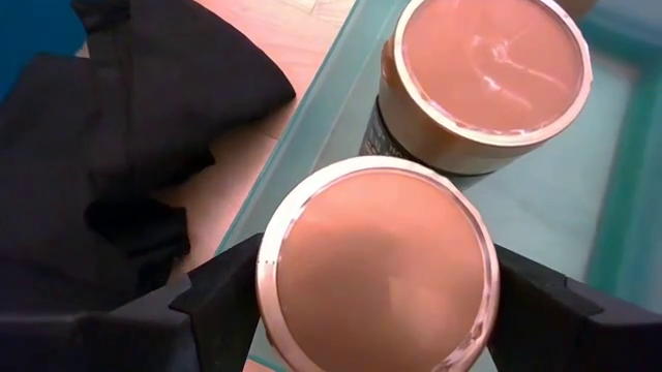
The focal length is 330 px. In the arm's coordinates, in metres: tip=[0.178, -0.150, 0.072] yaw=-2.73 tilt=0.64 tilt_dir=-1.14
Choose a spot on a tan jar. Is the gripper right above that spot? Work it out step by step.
Tan jar: pixel (378, 274)
Going straight down, the gripper lands at: (363, 244)
Gap right in the picture ≈ 0.000 m
Gap up in the picture ≈ -0.010 m
Picture right, in the arm's axes = (cos(yaw), sin(yaw)) = (cos(-2.73), sin(-2.73)) = (-0.916, -0.400)
Picture up, in the arm's axes = (-sin(yaw), cos(yaw)) = (0.400, -0.916)
Move = gap right × picture right + gap up × picture up = 0.000 × (-0.916, -0.400) + (-0.010) × (0.400, -0.916) = (-0.004, 0.009) m
Target = tip + move = (0.178, -0.150) + (-0.004, 0.009) = (0.174, -0.141) m
Distance to move = √((-0.004)² + 0.009²) = 0.010 m
Lined up (within 0.02 m)? 0.010 < 0.02, so yes
